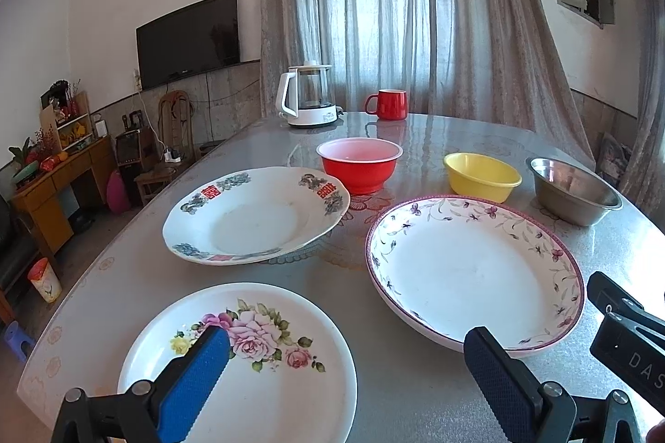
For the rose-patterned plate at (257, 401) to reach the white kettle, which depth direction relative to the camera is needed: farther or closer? farther
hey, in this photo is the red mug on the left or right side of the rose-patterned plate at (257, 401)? right
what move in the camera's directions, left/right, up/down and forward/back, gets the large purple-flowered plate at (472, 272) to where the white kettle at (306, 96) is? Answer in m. left by 0.211, up by 0.397, forward by 0.406
